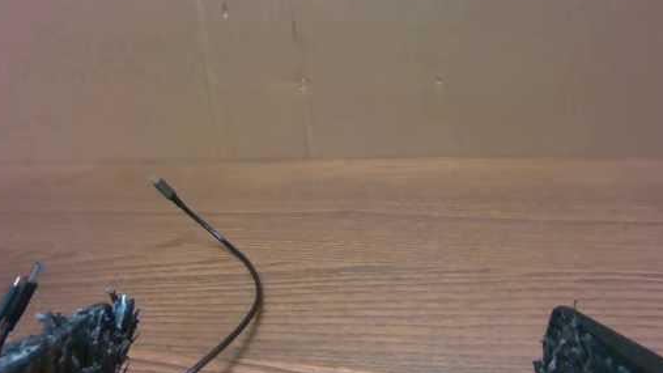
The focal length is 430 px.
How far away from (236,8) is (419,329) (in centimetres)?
48.1

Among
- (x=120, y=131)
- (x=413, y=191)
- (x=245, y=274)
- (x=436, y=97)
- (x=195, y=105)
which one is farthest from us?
(x=120, y=131)

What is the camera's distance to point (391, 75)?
0.58 m

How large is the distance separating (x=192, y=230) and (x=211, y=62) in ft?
0.87

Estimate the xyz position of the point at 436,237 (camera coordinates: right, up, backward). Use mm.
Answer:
(109, -53, -442)

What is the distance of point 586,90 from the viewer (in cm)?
54.1

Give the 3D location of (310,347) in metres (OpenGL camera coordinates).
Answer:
(-0.016, -0.124, -0.332)

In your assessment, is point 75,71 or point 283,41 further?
point 75,71

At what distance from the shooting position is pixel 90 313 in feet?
0.27

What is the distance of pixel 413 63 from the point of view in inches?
22.41

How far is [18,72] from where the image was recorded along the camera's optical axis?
699 mm

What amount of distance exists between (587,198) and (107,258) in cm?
54.2

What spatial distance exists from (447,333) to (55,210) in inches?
21.38

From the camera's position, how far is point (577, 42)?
51.8 centimetres

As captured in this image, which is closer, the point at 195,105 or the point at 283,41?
the point at 283,41

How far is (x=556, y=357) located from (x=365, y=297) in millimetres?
290

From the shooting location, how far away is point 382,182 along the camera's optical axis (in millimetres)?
567

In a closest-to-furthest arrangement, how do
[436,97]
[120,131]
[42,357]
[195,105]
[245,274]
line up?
[42,357]
[245,274]
[436,97]
[195,105]
[120,131]

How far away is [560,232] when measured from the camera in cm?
42.9

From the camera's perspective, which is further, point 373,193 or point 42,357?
point 373,193

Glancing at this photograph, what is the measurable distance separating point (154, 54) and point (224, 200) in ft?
0.86

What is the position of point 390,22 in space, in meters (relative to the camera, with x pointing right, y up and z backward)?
(0.078, 0.216, -0.552)

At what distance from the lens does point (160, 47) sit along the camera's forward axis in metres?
0.63
